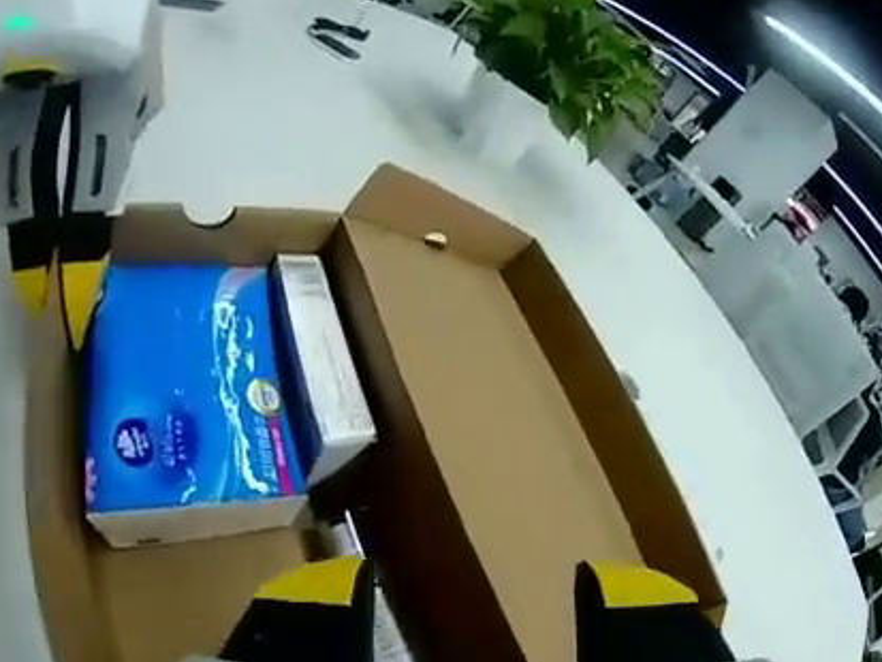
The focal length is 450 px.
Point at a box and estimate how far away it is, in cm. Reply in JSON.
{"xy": [332, 419], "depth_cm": 19.0}
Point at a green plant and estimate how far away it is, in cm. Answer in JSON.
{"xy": [541, 33], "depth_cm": 46.7}
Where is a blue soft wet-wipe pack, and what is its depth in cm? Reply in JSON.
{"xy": [191, 430], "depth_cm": 15.6}
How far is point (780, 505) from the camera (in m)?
0.530
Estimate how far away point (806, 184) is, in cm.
374.9
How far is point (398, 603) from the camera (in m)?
0.187
